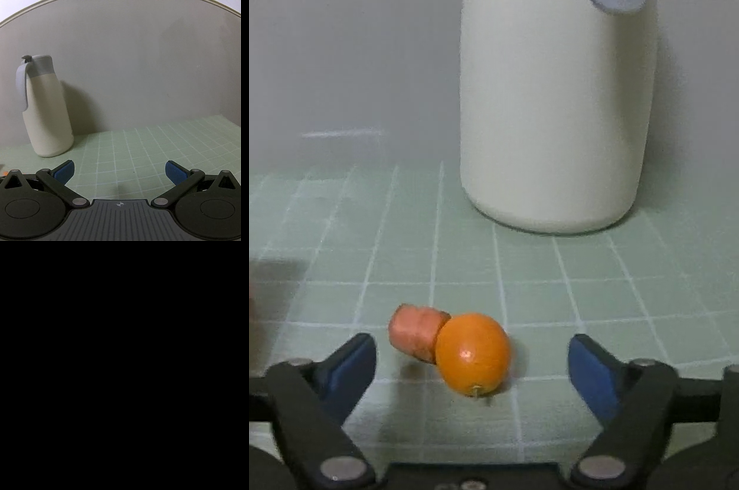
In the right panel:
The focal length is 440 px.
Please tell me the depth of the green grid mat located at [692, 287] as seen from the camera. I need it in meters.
0.238 m
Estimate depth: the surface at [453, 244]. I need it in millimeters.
272 mm
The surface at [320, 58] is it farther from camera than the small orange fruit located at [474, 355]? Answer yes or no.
yes
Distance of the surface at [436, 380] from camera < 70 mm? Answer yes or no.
no
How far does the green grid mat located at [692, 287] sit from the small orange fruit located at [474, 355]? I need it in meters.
0.146 m
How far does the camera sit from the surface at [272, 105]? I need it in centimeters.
37.5 cm
